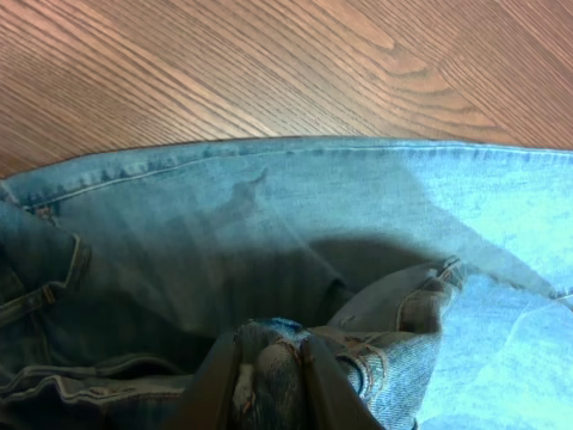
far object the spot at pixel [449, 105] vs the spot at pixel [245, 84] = spot at pixel [449, 105]
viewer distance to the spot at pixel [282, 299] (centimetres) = 32.8
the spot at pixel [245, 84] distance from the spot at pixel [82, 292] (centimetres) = 19.9
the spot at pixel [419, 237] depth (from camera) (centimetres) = 36.6
